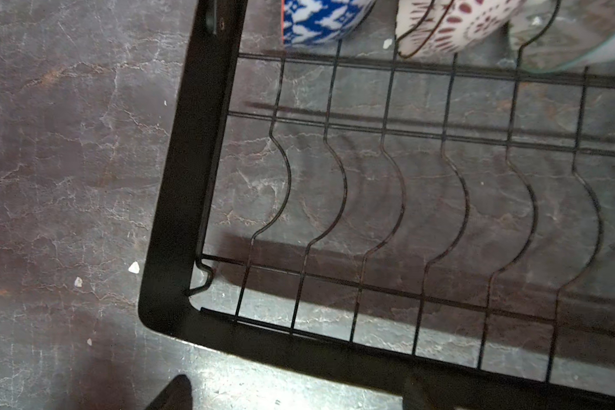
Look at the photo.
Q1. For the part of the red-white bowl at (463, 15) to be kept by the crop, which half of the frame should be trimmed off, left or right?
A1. left

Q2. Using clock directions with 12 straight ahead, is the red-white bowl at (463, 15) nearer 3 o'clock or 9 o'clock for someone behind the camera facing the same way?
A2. 3 o'clock

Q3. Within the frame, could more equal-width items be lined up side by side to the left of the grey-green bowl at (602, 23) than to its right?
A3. yes

